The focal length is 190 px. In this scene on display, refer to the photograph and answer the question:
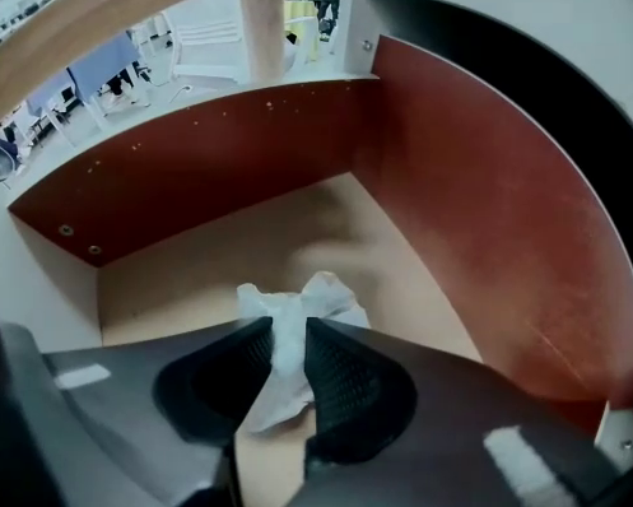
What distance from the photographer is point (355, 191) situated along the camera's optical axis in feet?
0.576

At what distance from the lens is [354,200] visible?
172 mm

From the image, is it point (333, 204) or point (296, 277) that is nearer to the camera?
point (296, 277)

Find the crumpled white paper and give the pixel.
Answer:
[294, 320]

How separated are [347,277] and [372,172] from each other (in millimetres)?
95

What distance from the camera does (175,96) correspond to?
38.47 inches

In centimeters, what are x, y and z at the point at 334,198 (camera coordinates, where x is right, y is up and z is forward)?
(1.7, 5.0, 17.1)

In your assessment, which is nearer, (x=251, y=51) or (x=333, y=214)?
(x=333, y=214)

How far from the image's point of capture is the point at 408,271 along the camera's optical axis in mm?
152

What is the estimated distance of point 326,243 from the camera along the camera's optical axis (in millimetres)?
155

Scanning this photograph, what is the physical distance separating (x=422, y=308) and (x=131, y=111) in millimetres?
2109

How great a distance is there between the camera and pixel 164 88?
1.049 metres

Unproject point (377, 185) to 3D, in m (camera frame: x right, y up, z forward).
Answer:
(0.056, 0.059, 0.162)

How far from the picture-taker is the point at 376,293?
0.144 meters

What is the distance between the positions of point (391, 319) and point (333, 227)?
0.085 meters

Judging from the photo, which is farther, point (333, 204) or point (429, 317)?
point (333, 204)

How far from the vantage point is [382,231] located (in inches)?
6.42

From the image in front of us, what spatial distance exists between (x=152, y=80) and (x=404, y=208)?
2696 mm
